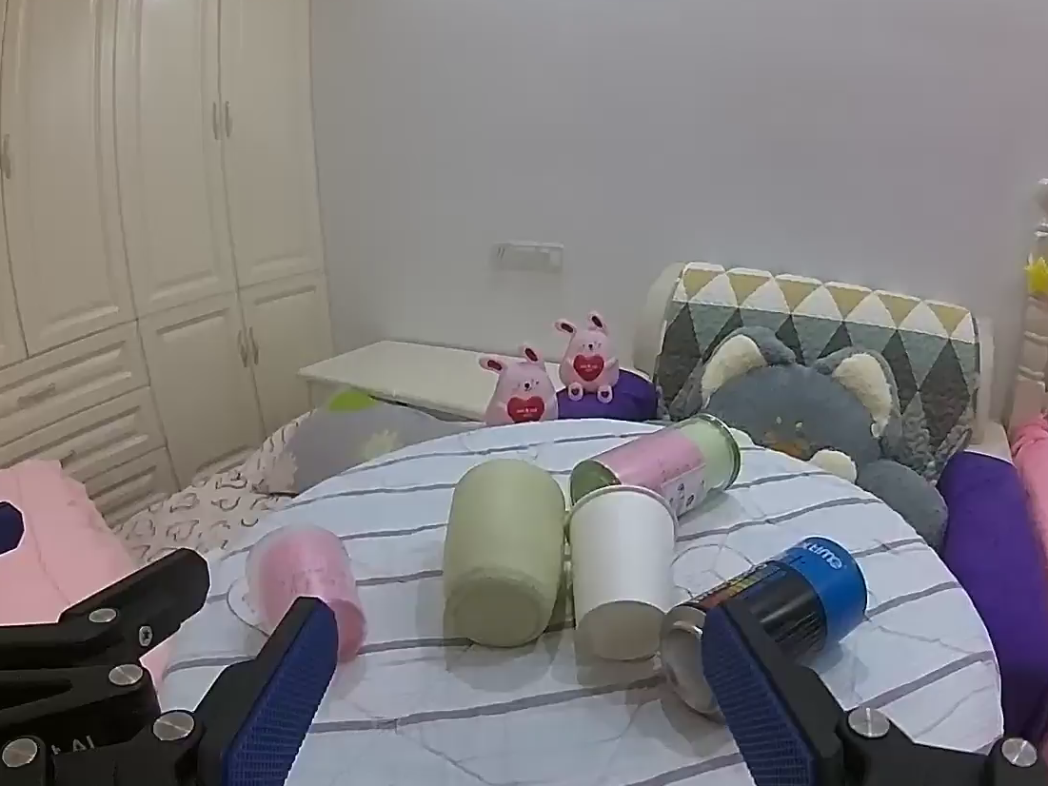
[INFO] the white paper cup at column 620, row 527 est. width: 0.06 m.
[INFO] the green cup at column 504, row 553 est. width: 0.07 m.
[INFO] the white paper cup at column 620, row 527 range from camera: 0.34 m.
